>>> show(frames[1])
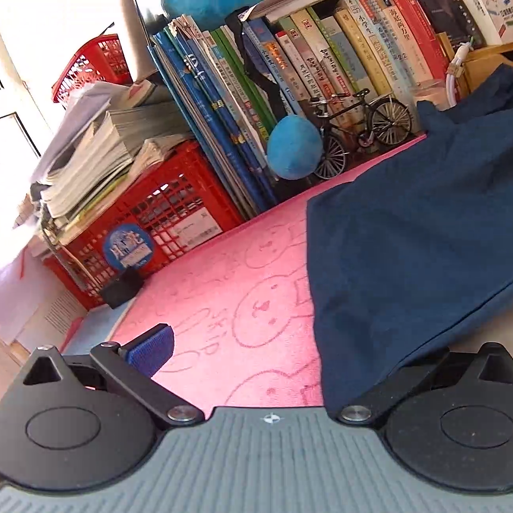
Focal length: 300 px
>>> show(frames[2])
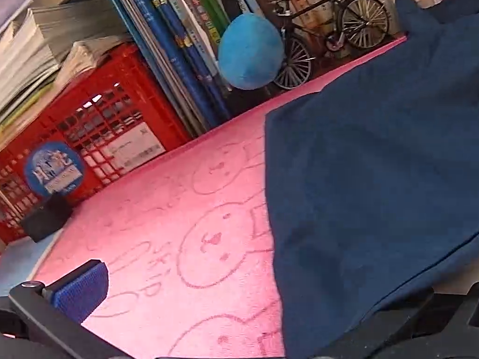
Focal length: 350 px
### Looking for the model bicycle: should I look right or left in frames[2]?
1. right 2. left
1

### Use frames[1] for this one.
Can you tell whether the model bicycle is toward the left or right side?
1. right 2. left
1

